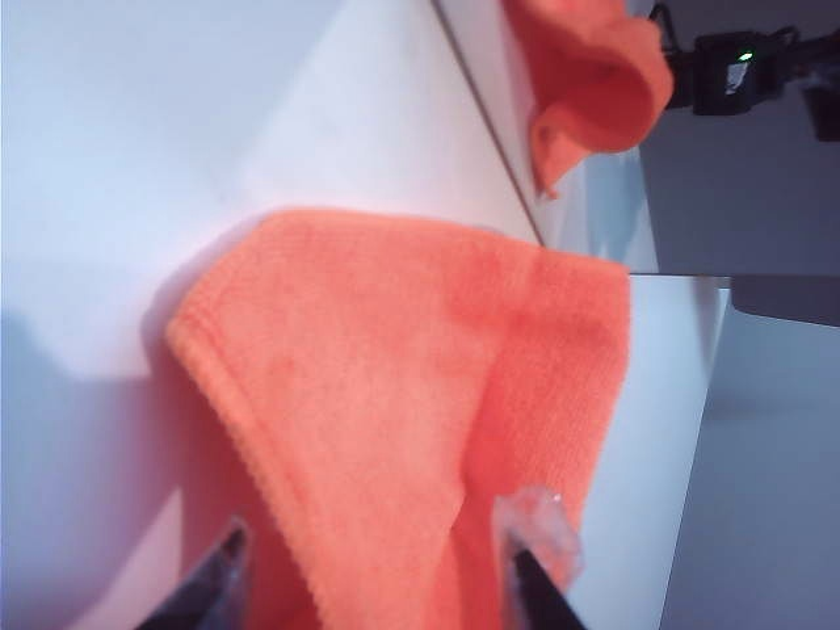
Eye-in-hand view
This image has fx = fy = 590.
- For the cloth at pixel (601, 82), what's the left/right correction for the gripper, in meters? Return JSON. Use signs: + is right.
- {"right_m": 0.087}
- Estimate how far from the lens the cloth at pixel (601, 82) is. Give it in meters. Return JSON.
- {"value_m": 0.283}
